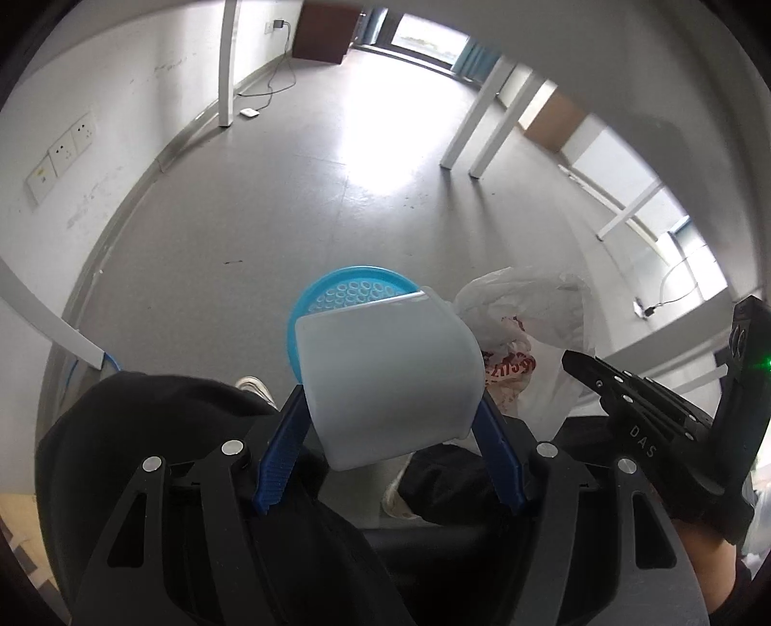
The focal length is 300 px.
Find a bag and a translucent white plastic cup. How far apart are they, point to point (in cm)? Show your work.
Bag: pixel (521, 308), depth ≈ 17.0 cm
Translucent white plastic cup: pixel (391, 385), depth ≈ 9.7 cm
Offset across the image ≈ 8.6 cm
Depth offset = 17.0 - 9.7 = 7.3 cm
Straight-line distance = √(offset across the image² + depth offset²) = √(8.6² + 7.3²) = 11.3 cm
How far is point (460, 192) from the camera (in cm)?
115.5
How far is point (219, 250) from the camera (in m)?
0.711
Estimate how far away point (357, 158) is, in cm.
105.8
